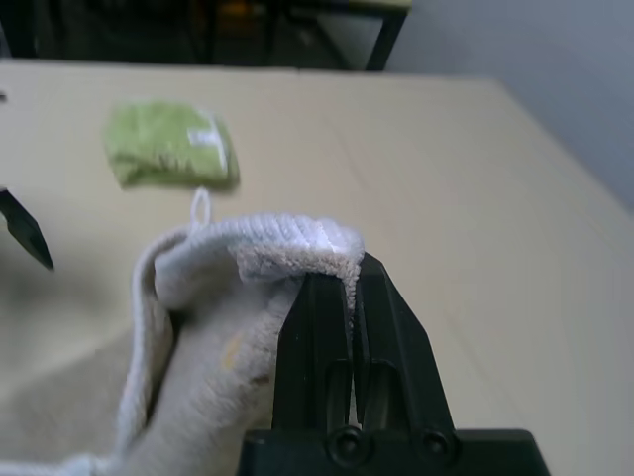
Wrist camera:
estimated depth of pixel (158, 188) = 49.5cm
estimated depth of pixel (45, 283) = 38.8cm
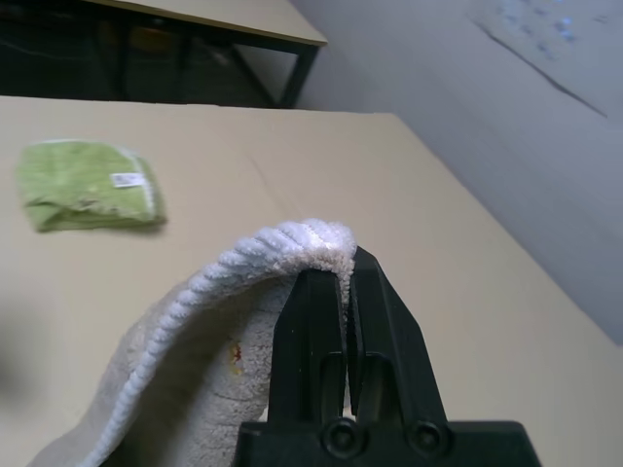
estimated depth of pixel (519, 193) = 101.3cm
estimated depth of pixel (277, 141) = 77.7cm
